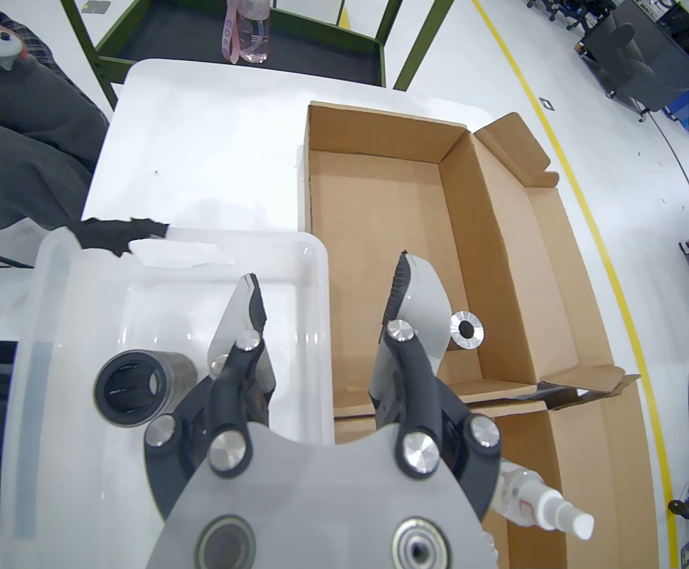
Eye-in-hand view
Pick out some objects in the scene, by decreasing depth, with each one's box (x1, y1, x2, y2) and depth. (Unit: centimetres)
1. green metal cart: [61, 0, 453, 107], 61.9 cm
2. clear spray bottle: [237, 0, 271, 64], 55.4 cm
3. brown cardboard box: [305, 103, 629, 417], 30.7 cm
4. silver metal cylinder: [450, 311, 484, 350], 26.1 cm
5. clear plastic bin: [0, 229, 334, 569], 19.2 cm
6. silver metal cylinder: [94, 350, 198, 427], 18.8 cm

